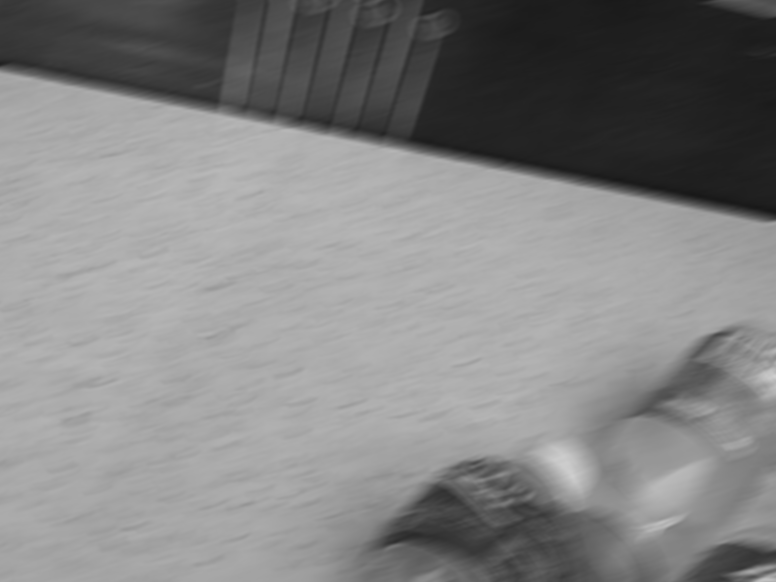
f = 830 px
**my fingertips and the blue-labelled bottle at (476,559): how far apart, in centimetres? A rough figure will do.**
roughly 19 centimeters

